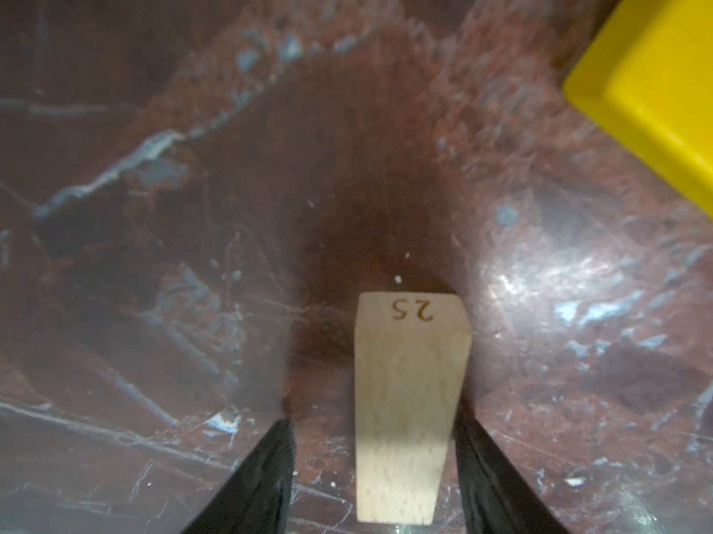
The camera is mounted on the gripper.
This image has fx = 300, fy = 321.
(1) Does the yellow block lie closer than 6 centimeters to the tips of the claw? (Y/N)
Solution: N
